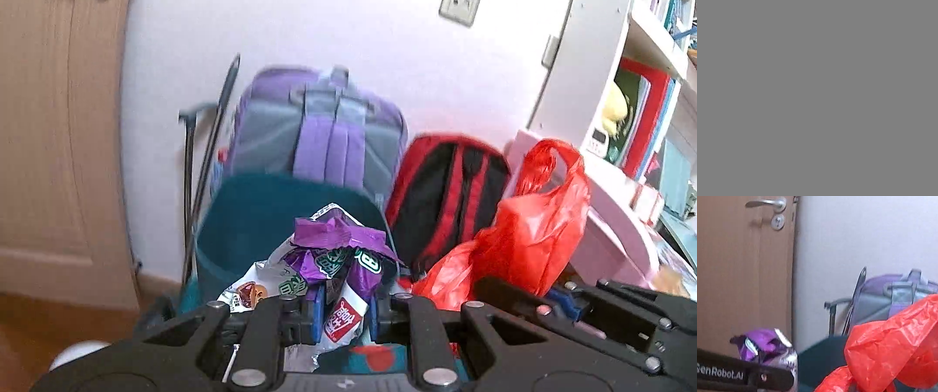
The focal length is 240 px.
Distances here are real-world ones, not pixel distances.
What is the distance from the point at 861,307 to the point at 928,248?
0.28 m

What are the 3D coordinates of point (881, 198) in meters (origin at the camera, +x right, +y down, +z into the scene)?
(0.190, -0.312, 0.709)

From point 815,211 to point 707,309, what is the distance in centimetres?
64.8

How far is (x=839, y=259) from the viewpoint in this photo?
2.728 ft

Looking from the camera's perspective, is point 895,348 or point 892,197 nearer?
point 895,348

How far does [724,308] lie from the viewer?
100.5 centimetres

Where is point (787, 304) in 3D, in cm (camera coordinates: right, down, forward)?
(-11.2, 3.6, 87.9)

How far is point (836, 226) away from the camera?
0.82 m

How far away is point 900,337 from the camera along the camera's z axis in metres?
0.12

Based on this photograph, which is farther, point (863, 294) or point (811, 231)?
point (811, 231)

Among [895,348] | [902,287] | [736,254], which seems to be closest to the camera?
[895,348]

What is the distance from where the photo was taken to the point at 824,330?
3.009 feet

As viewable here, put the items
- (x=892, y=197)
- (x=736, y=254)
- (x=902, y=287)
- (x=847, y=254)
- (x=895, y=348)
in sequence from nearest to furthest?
(x=895, y=348)
(x=902, y=287)
(x=892, y=197)
(x=847, y=254)
(x=736, y=254)

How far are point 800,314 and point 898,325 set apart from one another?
0.86 meters

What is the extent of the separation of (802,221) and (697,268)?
536mm

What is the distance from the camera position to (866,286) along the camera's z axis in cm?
60.3

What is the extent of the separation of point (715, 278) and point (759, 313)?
27.3 centimetres

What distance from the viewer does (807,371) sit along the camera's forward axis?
46.2 cm

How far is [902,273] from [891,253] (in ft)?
0.23

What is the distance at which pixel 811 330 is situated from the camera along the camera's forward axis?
0.95 meters

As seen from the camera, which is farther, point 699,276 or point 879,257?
point 699,276

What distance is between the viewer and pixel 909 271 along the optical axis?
695 millimetres

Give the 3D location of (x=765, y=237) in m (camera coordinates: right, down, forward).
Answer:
(-0.194, -0.207, 0.858)
